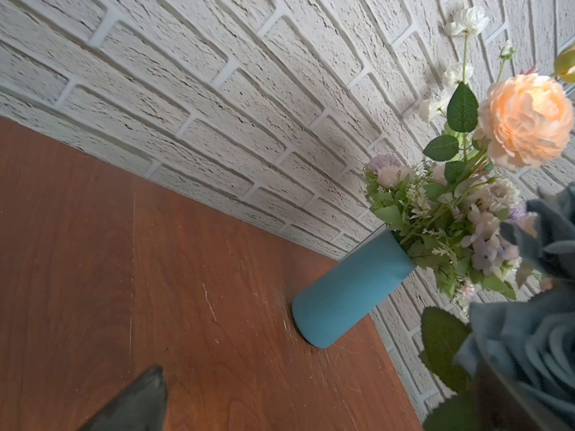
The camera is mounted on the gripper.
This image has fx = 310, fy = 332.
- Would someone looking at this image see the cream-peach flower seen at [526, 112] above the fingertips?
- Yes.
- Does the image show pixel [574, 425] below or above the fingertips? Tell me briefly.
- In the image, pixel [574, 425] is below the fingertips.
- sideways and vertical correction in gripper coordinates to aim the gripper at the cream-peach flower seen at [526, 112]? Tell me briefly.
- Go 17.0 cm to the right and 3.5 cm up.
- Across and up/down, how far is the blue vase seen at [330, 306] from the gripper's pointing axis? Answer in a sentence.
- It's 2.0 cm to the right and 27.7 cm down in the gripper's frame.
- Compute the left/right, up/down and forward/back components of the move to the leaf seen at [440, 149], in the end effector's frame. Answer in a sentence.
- Shift 14.7 cm to the right, 2.7 cm down and 29.2 cm forward.
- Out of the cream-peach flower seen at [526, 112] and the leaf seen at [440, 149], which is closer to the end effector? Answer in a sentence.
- Weighing the cream-peach flower seen at [526, 112] against the leaf seen at [440, 149], the one closer to the hand is the cream-peach flower.
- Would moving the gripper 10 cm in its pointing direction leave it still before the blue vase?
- Yes.
